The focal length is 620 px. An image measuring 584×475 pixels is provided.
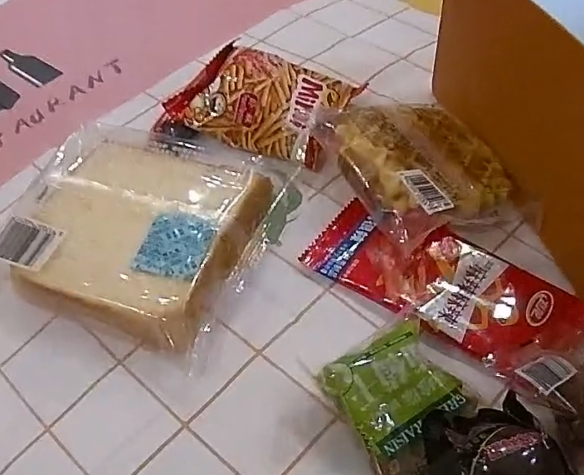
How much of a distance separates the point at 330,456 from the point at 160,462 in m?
0.074

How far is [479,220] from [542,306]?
2.06 inches

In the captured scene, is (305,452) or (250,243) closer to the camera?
(305,452)

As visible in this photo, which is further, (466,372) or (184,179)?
(184,179)

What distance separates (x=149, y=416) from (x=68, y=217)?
0.116m

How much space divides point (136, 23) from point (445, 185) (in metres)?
0.329

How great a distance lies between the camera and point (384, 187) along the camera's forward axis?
0.298 metres

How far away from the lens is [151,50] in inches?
18.31

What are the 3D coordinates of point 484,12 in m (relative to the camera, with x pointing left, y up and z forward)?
(-0.101, 0.126, 0.311)

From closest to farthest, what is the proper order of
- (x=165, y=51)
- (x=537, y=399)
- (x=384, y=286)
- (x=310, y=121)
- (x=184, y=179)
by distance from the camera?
(x=537, y=399) → (x=384, y=286) → (x=184, y=179) → (x=310, y=121) → (x=165, y=51)

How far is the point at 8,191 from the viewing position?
371 mm

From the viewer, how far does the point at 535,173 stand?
1.010 feet

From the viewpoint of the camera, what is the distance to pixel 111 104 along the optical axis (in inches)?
16.58

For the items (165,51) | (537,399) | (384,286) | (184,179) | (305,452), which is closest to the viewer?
(537,399)

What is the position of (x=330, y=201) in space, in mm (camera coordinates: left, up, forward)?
(-21, 20, 343)

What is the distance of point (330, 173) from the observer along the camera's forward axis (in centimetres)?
35.7

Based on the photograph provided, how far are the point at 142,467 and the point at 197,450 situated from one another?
2.6cm

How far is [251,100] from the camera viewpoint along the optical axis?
1.178ft

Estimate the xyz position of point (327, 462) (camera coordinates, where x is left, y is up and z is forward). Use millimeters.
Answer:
(-14, -94, 247)

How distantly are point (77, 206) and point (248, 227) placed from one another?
0.303 feet

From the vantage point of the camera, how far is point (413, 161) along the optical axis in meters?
0.311

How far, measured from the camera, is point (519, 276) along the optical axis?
0.292 meters
